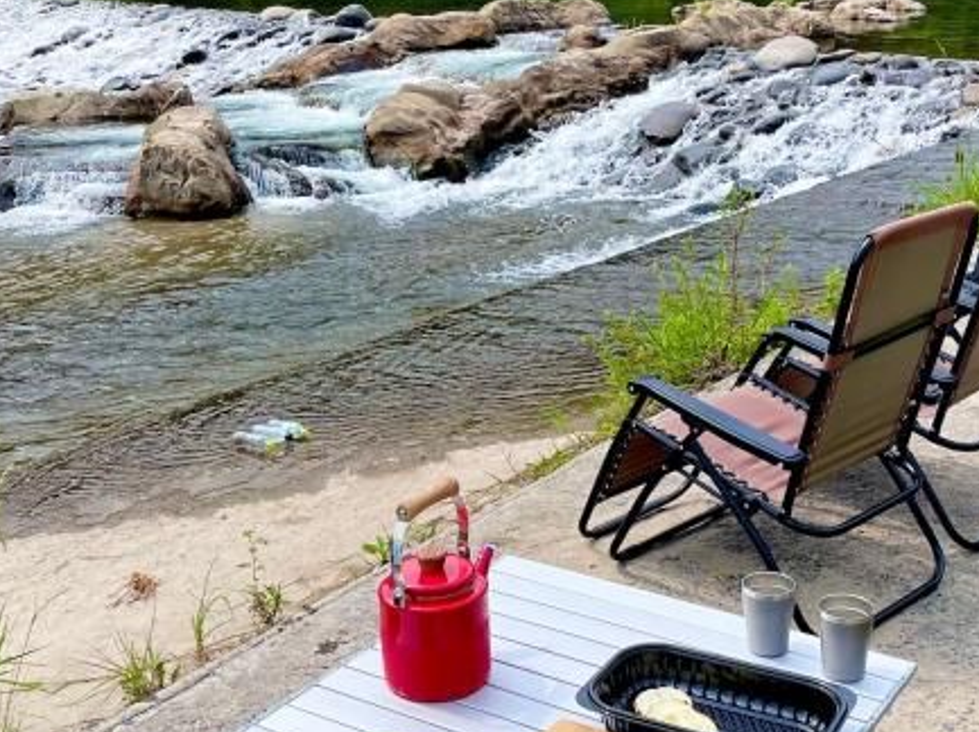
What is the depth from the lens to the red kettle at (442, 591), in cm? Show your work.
Edge pixels: (445, 478), (442, 703)
True span parallel to the image plane: about 38.6 cm
Apparent span = sqrt((445 - 442)^2 + (703 - 478)^2) = 225 px
Focal length: about 1410 px
Distance = focal length * true span / apparent span = 1410 * 38.6 / 225 = 241.9 cm
